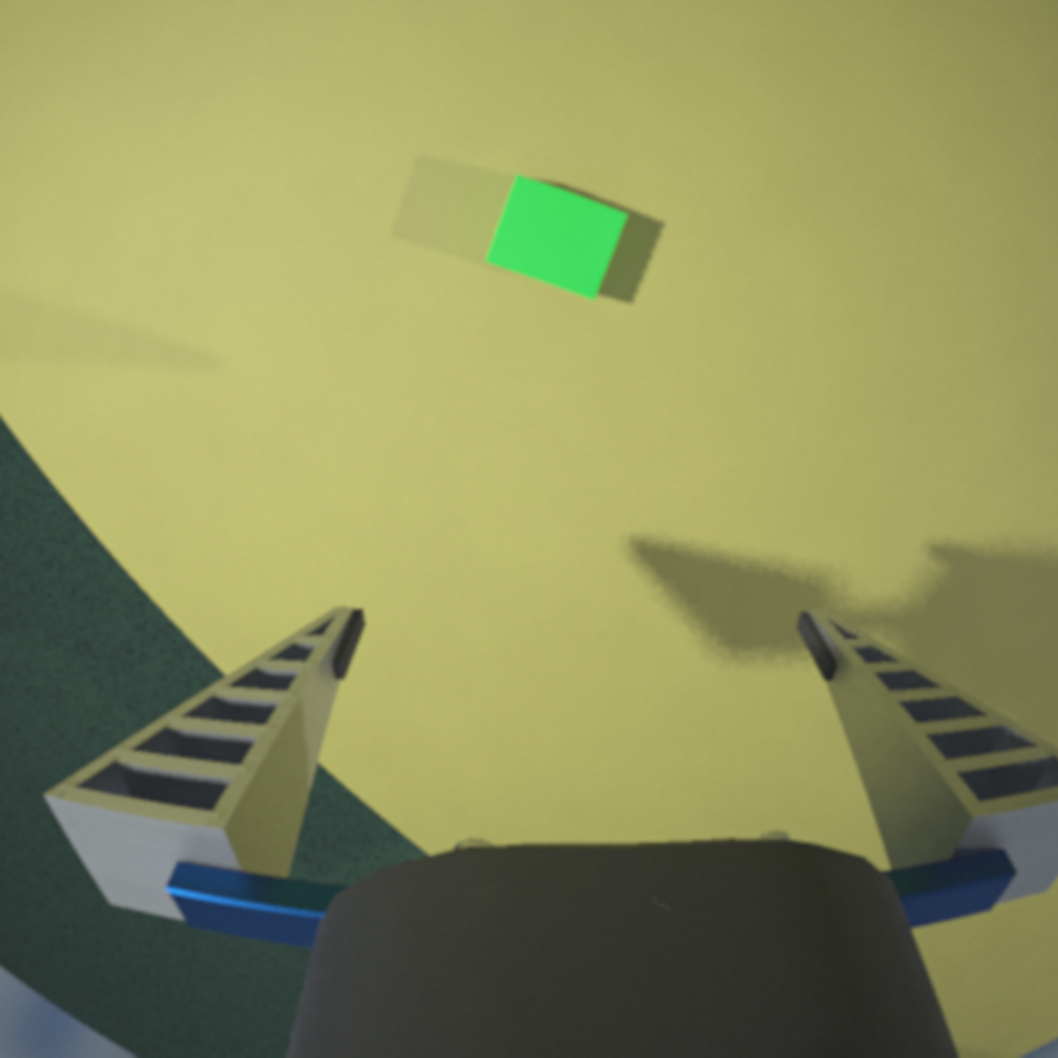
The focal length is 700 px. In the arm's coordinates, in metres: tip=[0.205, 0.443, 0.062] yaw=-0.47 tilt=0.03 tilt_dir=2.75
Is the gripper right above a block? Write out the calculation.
Block: pixel (556, 236)
Going straight down, the gripper lands at: (580, 463)
Gap right in the picture ≈ -0.009 m
Gap up in the picture ≈ 0.077 m
Picture right, in the arm's axes = (cos(yaw), sin(yaw)) = (cos(-0.47), sin(-0.47)) = (0.892, -0.453)
Picture up, in the arm's axes = (-sin(yaw), cos(yaw)) = (0.453, 0.892)
Move = gap right × picture right + gap up × picture up = -0.009 × (0.892, -0.453) + 0.077 × (0.453, 0.892) = (0.027, 0.073) m
Goal = tip + move = (0.205, 0.443) + (0.027, 0.073) = (0.232, 0.516) m
Distance to move = √(0.027² + 0.073²) = 0.078 m
Lined up (within 0.02 m)? 0.078 ≥ 0.02, so no
